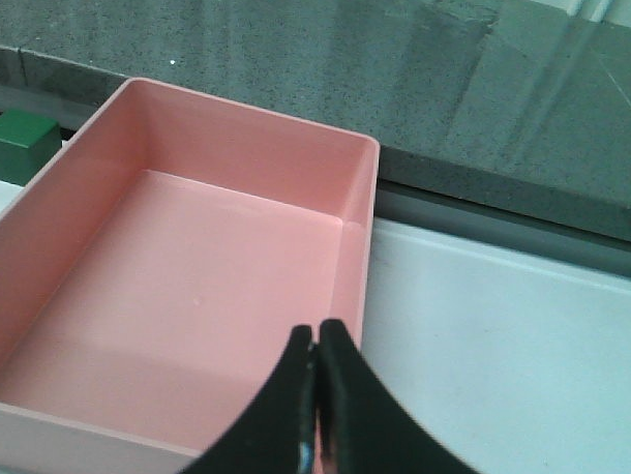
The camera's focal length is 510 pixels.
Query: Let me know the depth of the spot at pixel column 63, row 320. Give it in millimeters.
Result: 391 millimeters.
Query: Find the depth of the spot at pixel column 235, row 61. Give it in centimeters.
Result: 55.3 centimeters.
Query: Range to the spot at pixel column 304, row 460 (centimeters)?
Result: 6.7 centimeters.
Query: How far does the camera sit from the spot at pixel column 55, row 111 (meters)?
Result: 0.523 meters.
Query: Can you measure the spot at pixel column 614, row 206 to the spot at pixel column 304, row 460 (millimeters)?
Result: 534 millimeters.
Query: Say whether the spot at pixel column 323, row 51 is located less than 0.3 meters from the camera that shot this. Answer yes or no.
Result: No.
